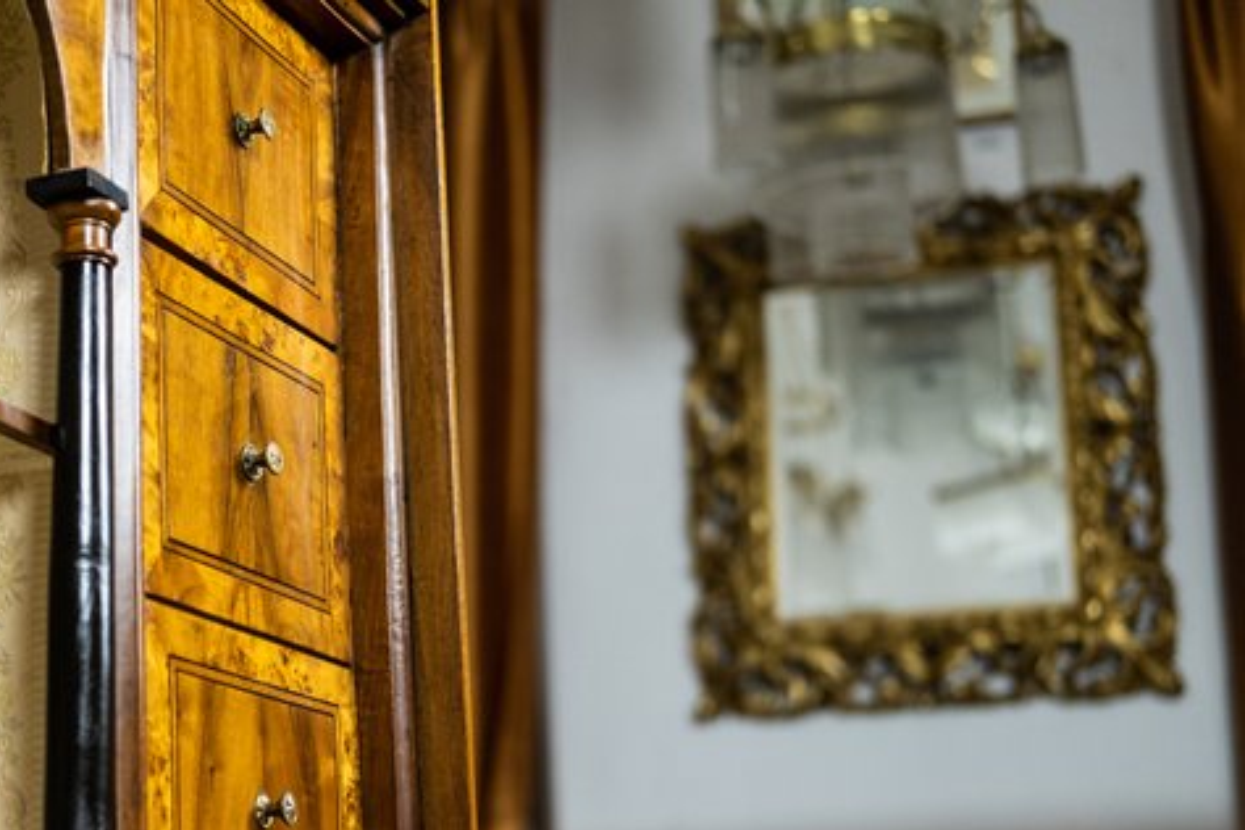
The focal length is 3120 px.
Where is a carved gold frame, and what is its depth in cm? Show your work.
Pixel: (962, 639)
Edge pixels: (699, 702), (1146, 329)
Apparent span = sqrt((1146 - 699)^2 + (702 - 329)^2) = 582 px
True span: about 59.5 cm
Depth = focal length * true span / apparent span = 3120 * 59.5 / 582 = 319.0 cm
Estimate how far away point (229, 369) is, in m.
1.97
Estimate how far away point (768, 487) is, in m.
3.26
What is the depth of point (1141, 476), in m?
3.15
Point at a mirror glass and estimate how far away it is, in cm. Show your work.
Pixel: (917, 445)
Edge pixels: (910, 613), (923, 279)
Apparent span = sqrt((923 - 910)^2 + (613 - 279)^2) = 334 px
True span: about 34.3 cm
Depth = focal length * true span / apparent span = 3120 * 34.3 / 334 = 320.4 cm
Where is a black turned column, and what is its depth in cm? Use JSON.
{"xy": [80, 547], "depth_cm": 181.8}
